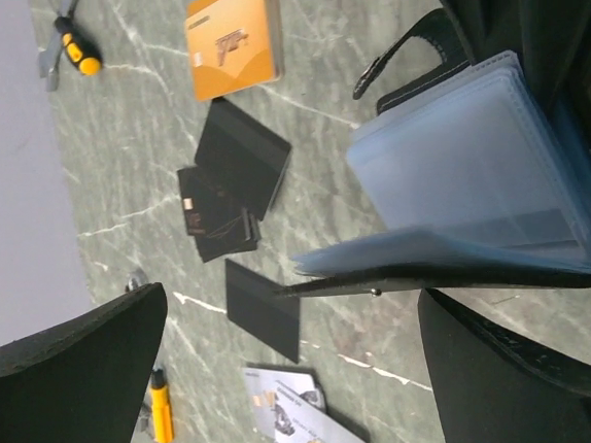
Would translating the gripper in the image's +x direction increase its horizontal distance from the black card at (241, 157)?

Yep.

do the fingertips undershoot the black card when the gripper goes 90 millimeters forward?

Yep.

